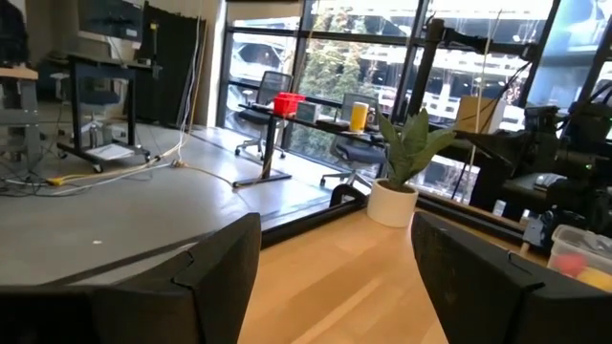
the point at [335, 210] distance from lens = 61.2 centimetres
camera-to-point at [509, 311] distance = 6.0 centimetres
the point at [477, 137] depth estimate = 56.3 centimetres
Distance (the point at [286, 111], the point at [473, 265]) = 247.6 centimetres
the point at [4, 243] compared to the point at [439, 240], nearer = the point at [439, 240]
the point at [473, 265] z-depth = 7.1 centimetres
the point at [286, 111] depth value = 248.0 centimetres
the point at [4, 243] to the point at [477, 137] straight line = 222.9 centimetres
